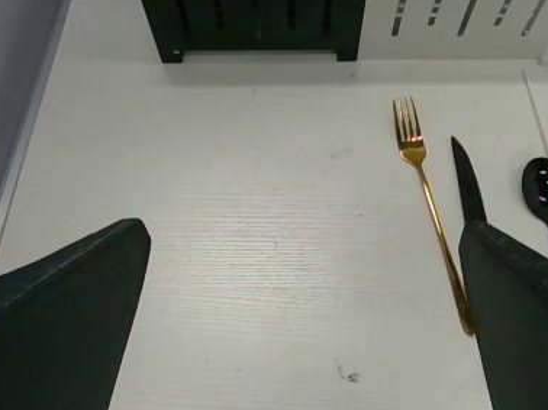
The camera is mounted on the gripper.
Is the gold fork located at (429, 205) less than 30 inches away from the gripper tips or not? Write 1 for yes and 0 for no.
1
